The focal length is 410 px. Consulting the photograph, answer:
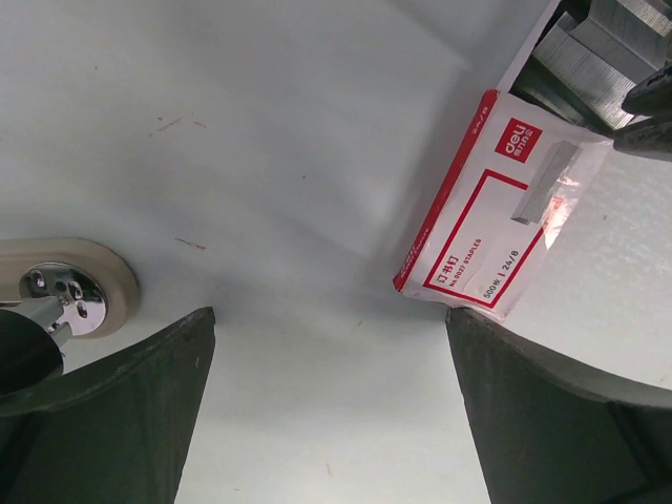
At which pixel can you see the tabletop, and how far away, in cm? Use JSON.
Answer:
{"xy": [261, 127], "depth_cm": 12.1}

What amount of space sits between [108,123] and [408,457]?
6.86 inches

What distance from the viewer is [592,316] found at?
150 mm

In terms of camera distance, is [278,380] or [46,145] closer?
[46,145]

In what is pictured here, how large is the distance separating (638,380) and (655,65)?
0.399 ft

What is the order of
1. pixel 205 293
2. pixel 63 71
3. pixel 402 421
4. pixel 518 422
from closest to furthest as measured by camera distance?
pixel 518 422
pixel 63 71
pixel 205 293
pixel 402 421

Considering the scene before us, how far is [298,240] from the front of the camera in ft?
0.449

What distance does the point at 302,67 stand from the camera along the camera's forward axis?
11.4 cm

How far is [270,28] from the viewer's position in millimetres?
110

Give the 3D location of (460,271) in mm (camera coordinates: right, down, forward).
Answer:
(39, 5, 132)

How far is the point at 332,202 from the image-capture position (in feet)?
0.430

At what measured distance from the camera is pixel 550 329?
0.153 metres

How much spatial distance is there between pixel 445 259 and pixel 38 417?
4.25 inches

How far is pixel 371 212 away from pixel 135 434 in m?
0.088

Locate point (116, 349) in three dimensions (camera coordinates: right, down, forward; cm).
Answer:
(-8.5, 3.6, 15.4)

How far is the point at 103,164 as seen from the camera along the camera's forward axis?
0.409ft

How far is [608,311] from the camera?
0.491ft
